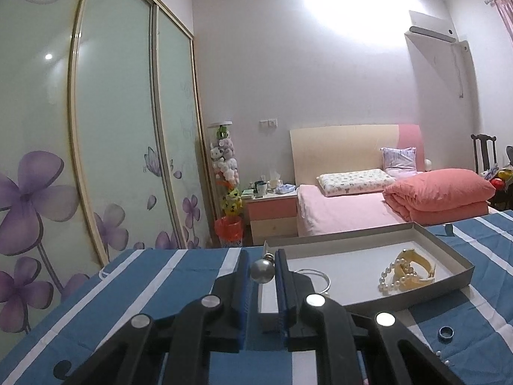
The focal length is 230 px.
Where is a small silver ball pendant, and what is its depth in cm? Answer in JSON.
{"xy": [261, 270], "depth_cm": 11.5}
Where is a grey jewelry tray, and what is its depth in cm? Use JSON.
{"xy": [447, 286], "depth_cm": 22.3}
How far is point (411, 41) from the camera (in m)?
1.773
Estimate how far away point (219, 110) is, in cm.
217.2
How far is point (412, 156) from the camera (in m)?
1.959
